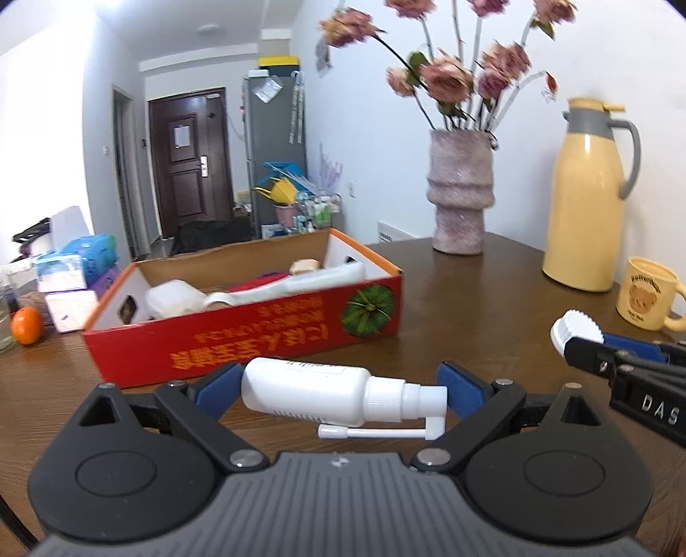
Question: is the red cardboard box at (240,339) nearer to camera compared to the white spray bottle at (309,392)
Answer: no

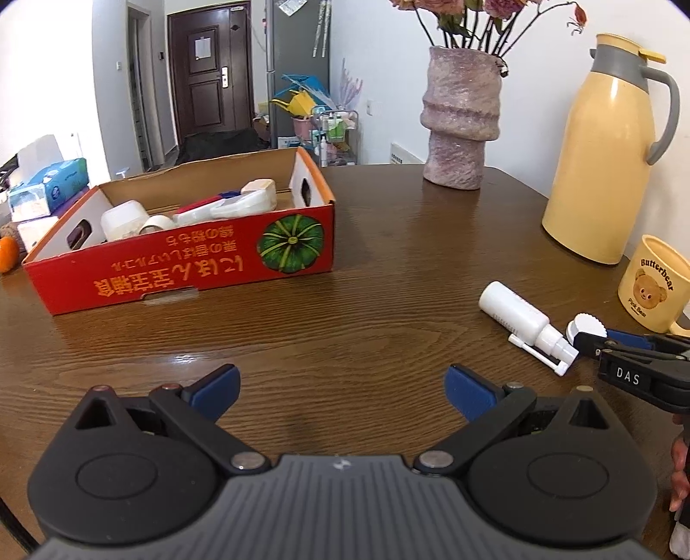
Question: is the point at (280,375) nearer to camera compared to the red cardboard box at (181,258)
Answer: yes

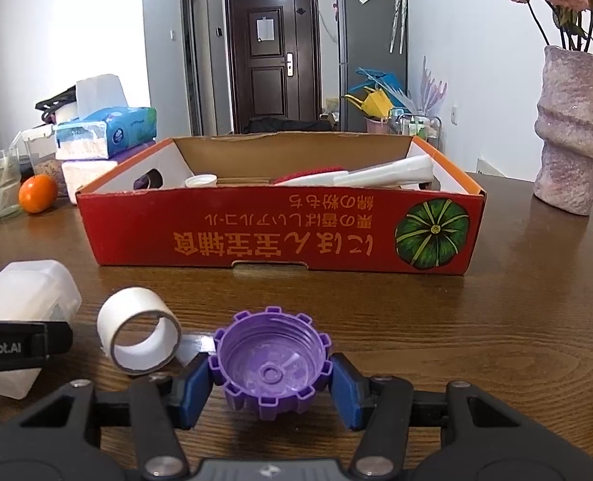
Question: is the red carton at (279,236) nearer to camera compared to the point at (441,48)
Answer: yes

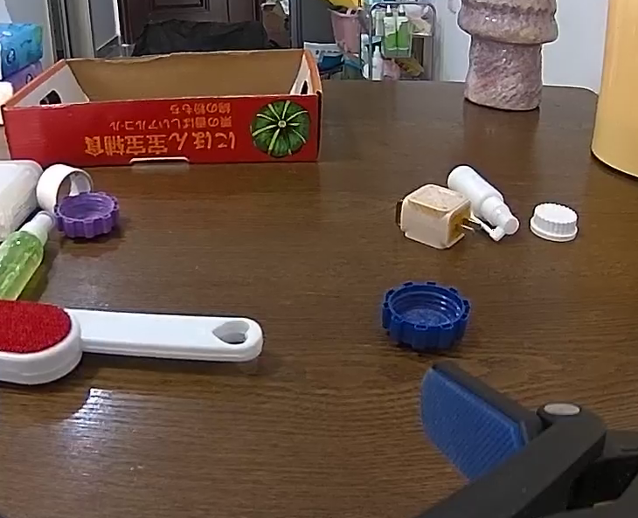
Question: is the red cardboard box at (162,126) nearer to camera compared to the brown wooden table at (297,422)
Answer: no

